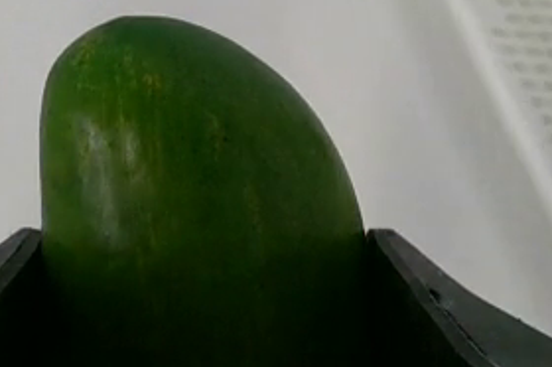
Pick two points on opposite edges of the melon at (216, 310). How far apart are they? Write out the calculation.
True span ≈ 5.1 cm
Endpoints: (50, 310), (361, 310)
Span in pixels = 361 - 50 = 311 px
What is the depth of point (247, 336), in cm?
11.3
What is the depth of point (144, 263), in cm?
11.3
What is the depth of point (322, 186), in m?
0.127
